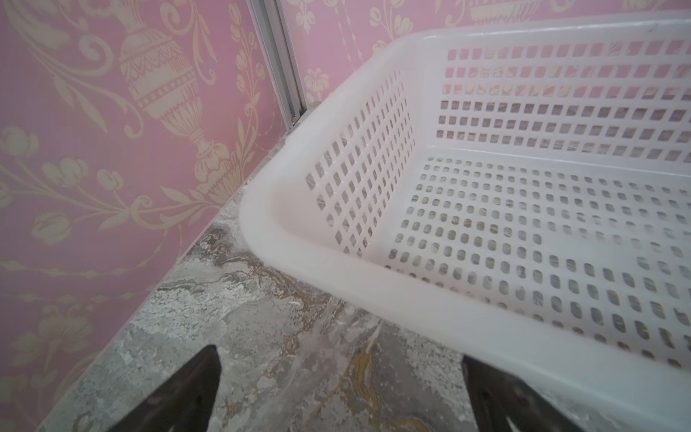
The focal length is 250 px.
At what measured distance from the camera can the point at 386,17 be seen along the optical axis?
0.35 m

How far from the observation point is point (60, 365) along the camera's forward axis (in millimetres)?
208

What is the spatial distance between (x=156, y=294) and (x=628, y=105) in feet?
1.32

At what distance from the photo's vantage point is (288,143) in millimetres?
136

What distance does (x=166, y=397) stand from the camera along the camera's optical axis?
0.07 metres

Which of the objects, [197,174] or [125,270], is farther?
[197,174]

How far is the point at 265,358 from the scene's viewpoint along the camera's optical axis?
16.6 cm

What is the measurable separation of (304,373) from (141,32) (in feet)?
1.06

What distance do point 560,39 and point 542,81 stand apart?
27 millimetres

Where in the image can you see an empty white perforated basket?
(373, 288)

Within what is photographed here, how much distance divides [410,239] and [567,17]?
12.89 inches

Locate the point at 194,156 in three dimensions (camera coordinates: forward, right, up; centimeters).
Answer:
(30.5, -18.9, 7.0)

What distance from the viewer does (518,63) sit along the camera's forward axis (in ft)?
0.66

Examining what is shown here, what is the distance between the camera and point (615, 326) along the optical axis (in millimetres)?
145

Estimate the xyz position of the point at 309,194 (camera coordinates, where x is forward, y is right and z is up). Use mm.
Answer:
(136, -20, 11)

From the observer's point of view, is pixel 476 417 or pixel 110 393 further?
pixel 110 393

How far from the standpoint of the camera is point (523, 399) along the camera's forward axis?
0.223ft

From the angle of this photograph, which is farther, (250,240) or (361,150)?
(361,150)
